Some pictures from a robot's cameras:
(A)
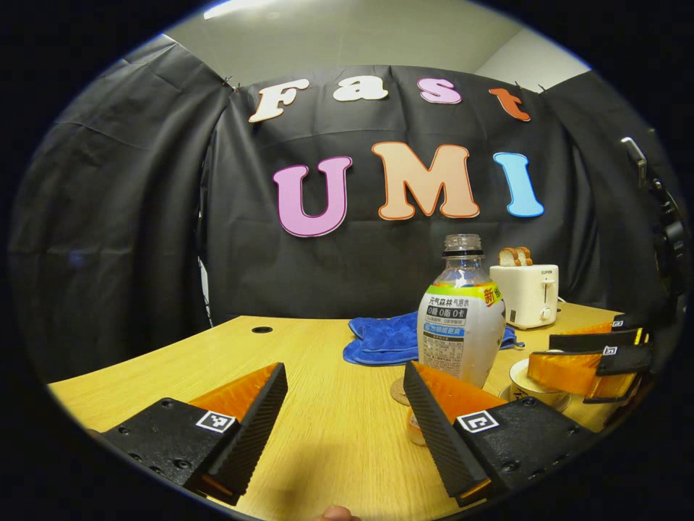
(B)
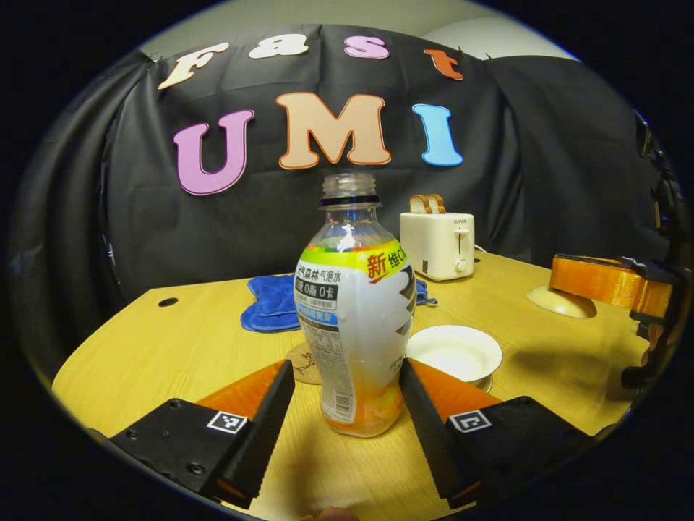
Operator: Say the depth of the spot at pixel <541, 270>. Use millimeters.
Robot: around 510 mm
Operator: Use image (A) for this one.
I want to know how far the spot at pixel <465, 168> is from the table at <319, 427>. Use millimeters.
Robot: around 895 mm
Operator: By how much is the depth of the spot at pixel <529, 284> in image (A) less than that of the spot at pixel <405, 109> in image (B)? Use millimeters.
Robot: 226 mm
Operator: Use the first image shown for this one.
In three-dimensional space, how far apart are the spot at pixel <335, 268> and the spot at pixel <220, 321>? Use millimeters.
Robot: around 458 mm
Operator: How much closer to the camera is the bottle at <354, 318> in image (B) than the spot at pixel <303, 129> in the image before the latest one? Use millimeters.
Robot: 655 mm
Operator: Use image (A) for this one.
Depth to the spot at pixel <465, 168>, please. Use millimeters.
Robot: around 697 mm
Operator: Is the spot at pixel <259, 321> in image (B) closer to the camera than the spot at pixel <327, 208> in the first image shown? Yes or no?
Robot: yes
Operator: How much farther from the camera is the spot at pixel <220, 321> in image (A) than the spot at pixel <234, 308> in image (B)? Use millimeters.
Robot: 279 mm
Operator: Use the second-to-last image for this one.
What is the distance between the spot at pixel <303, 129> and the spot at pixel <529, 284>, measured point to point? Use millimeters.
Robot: around 929 mm
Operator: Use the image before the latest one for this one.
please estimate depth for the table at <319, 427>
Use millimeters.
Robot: around 176 mm
